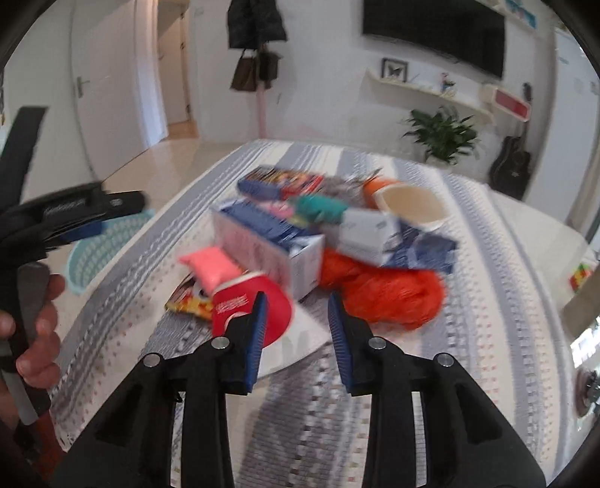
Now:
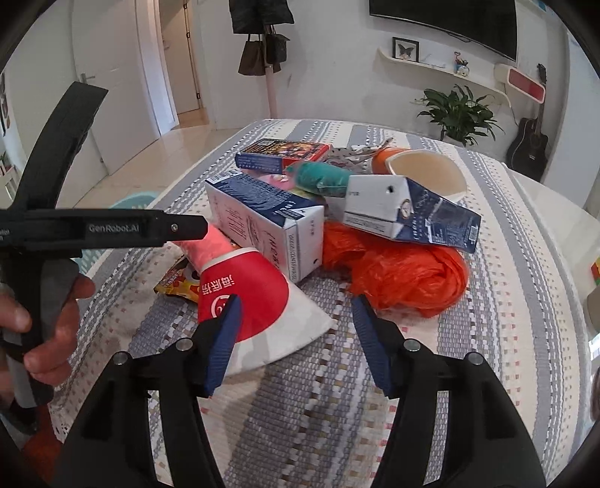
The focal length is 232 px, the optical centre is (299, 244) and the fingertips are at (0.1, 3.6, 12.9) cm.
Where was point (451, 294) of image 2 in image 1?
[430, 310]
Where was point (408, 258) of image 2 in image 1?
[394, 281]
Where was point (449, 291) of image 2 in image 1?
[428, 307]
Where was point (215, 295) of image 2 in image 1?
[228, 313]
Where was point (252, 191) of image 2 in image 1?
[256, 219]
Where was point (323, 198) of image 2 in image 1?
[319, 226]
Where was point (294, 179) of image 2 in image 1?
[293, 208]
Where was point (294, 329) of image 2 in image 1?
[296, 341]
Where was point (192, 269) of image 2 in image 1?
[200, 287]
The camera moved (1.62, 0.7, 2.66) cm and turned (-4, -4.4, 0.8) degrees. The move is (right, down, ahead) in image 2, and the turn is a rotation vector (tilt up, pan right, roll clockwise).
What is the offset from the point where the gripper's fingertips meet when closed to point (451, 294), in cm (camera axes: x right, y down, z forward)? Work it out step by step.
Match in image 1: (430, 310)
Lens distortion: too large to triangulate
Depth ≈ 12.4 cm
Right of the camera ≈ 9.9 cm
Down from the camera ≈ 3.3 cm
Offset = (right, down, depth) - fingertips = (9.9, 3.3, 12.4) - (0.1, 3.6, 12.9) = (9.8, -0.3, -0.5) cm
Between the fingers? no
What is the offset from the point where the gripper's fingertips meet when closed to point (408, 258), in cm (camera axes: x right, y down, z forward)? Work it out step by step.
Match in image 1: (394, 281)
Lens distortion: small
Corrected for the turn = (394, 281) rotated by (4, 4.4, -0.8) degrees = (415, 264)
Disparity in x = 415 - 408 = 7 px, too small to triangulate
Depth ≈ 14.0 cm
Right of the camera ≈ 7.2 cm
Down from the camera ≈ 0.9 cm
Offset = (right, down, depth) - fingertips = (7.2, 0.9, 14.0) - (0.1, 3.6, 12.9) = (7.1, -2.7, 1.1) cm
Between the fingers? no
